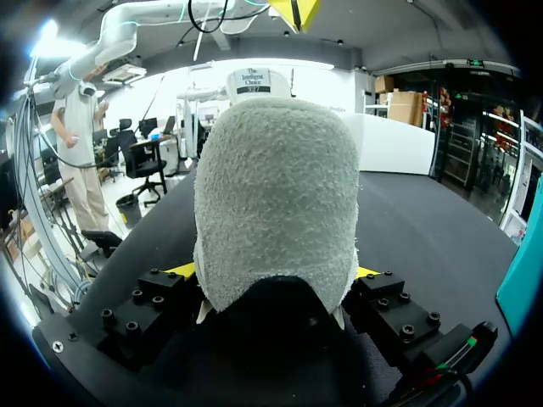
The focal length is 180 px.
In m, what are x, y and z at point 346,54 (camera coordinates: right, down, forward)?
(2.013, -3.979, 3.388)

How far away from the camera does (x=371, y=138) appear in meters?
0.369

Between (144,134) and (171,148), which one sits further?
(144,134)

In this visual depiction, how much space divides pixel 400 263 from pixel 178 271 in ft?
0.601

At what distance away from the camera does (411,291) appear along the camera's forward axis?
0.336 ft

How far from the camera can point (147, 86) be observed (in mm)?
3316

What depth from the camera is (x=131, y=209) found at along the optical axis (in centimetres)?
131.5

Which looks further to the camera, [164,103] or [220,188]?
[164,103]

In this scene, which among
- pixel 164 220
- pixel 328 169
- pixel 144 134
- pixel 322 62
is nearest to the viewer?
pixel 328 169

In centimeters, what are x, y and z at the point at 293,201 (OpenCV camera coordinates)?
(0.7, 0.0, 5.7)

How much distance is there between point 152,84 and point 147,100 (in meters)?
0.486

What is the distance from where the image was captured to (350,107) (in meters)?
4.143

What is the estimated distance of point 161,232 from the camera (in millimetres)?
178

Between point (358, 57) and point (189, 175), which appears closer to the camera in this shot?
point (189, 175)

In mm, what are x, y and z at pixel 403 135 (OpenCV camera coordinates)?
(348, -174, 364)

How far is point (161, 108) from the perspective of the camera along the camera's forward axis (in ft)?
12.249

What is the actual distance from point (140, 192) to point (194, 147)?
0.931m

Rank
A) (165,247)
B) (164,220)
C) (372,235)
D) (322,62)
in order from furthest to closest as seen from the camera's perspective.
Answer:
(322,62) > (164,220) > (372,235) > (165,247)

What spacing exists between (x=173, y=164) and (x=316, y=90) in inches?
155.12

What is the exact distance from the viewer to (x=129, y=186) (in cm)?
229.4

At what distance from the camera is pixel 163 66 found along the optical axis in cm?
318.0

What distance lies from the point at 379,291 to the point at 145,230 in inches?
9.29

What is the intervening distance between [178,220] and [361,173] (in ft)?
1.280
